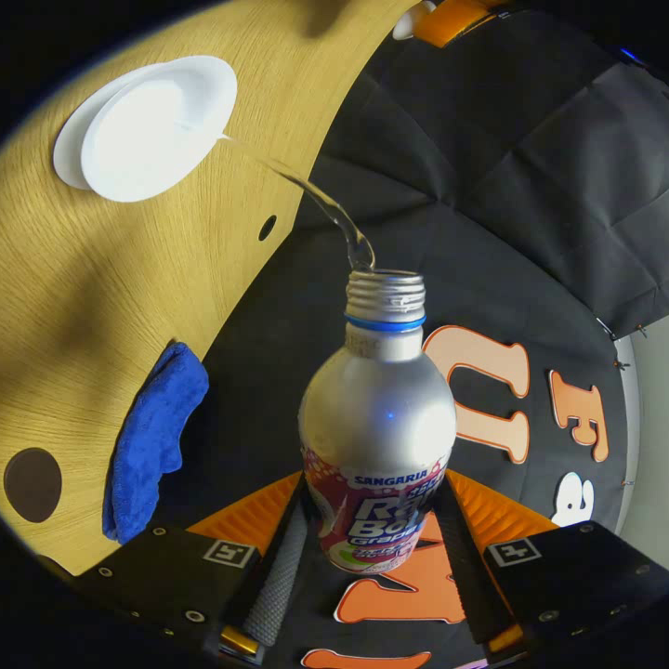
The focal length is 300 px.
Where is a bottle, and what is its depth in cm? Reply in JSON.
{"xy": [377, 416], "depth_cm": 8.7}
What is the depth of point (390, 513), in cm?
9.7
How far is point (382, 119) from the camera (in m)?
0.50
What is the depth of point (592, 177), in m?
0.55
